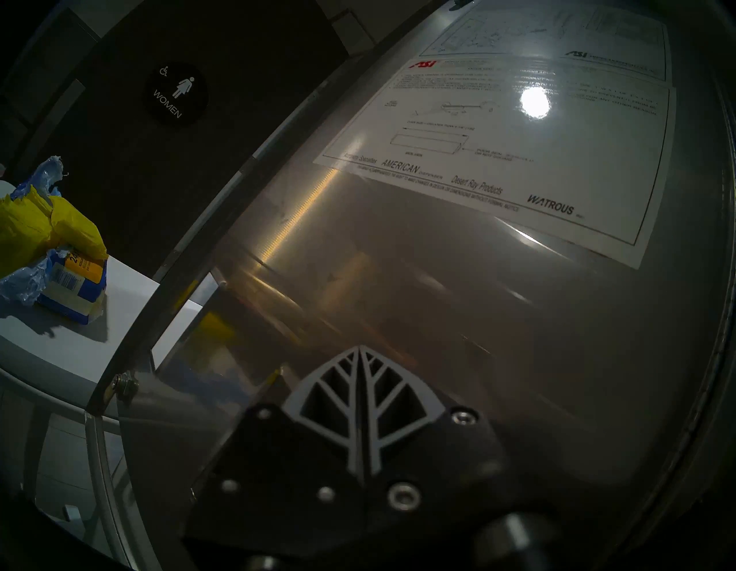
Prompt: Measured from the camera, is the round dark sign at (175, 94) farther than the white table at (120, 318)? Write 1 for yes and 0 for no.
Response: 1

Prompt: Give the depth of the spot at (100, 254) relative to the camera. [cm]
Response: 33.2 centimetres

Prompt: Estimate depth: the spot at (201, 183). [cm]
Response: 130.8 centimetres

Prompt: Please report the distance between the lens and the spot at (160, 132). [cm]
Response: 109.5 centimetres

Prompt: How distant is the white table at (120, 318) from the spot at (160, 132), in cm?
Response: 113.0 centimetres

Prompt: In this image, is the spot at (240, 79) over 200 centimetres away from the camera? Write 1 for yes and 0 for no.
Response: 0

